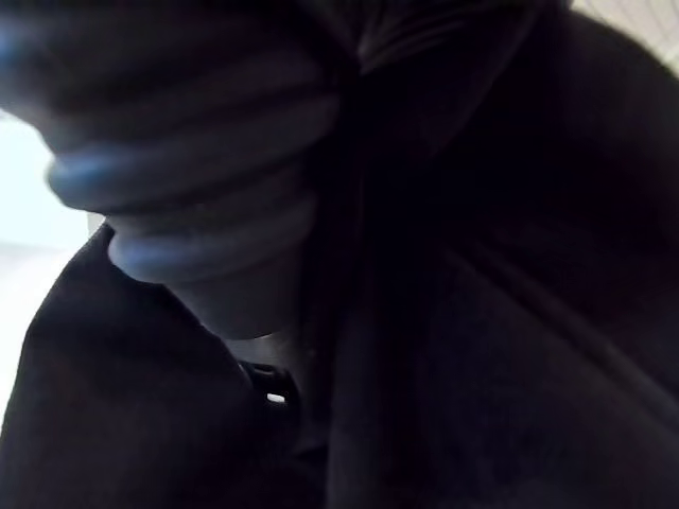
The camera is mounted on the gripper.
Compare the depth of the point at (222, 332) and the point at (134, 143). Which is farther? the point at (222, 332)
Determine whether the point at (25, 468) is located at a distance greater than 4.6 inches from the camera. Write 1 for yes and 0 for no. 0
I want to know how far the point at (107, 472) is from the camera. 2.7 inches
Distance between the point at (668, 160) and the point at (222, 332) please 4.8 inches
